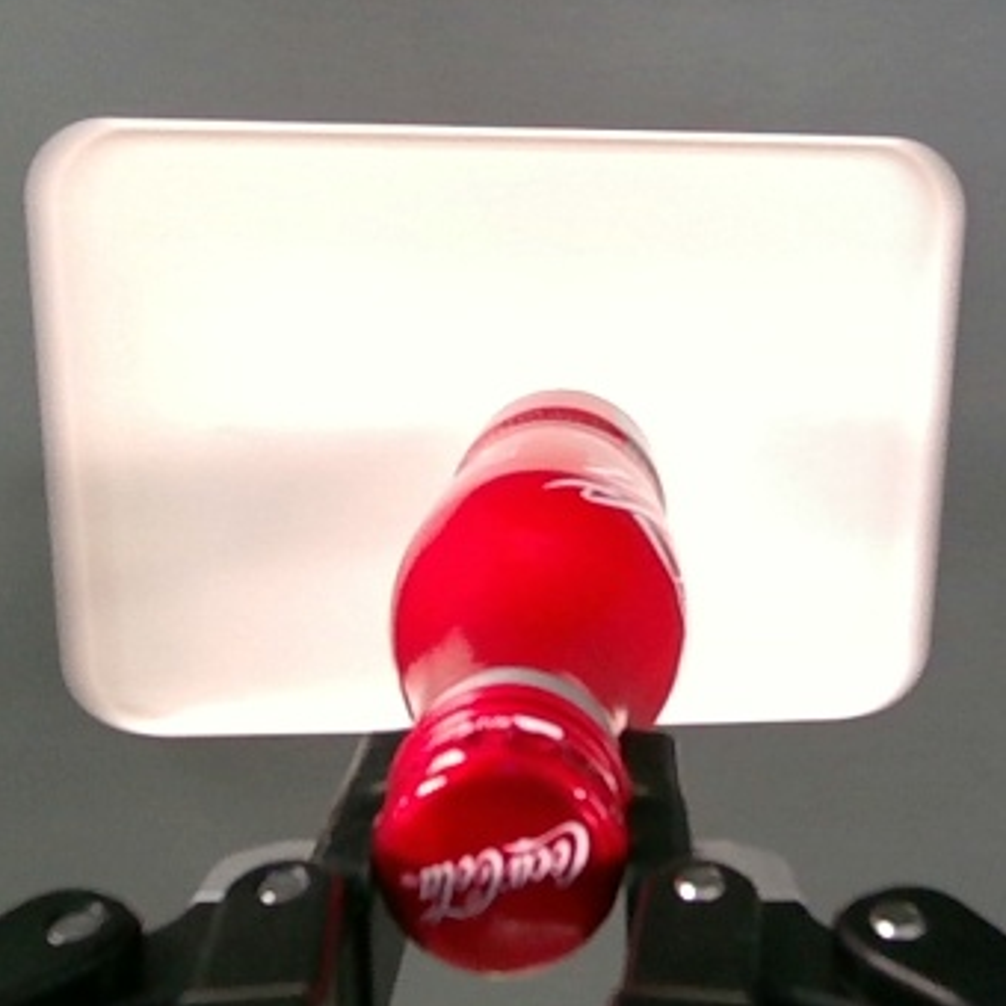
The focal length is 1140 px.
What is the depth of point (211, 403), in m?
0.484
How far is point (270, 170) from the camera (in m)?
0.467
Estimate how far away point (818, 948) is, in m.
0.108
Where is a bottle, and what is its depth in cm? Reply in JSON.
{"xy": [539, 622], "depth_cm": 17.2}
